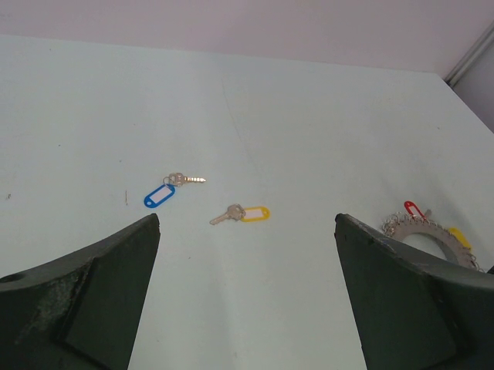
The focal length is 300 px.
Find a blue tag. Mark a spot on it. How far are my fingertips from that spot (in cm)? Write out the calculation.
Where the fingertips would meet: at (245, 223), depth ≈ 14.9 cm
Blue tag: at (165, 192), depth ≈ 43.2 cm
Ahead = object depth - fingertip depth = 43.2 - 14.9 = 28.3 cm
Right of the fingertips ≈ -11.9 cm
Down from the fingertips ≈ -1.0 cm
Distance = √(ahead² + right² + down²) = √(28.3² + (-11.9)² + (-1.0)²) = 30.7 cm
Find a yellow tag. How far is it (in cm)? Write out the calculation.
Location: (255, 213)
Edge pixels: (245, 214), (269, 214)
Span in the image = 269 - 245 = 24 px
Physical span ≈ 3.6 cm
Depth = focal length × physical span / span in the image = 300 × 3.6 / 24 = 45.0 cm
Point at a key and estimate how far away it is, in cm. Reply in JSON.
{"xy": [235, 212], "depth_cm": 43.9}
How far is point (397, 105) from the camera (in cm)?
72.2
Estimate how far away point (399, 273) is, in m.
0.087
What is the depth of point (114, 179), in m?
0.426
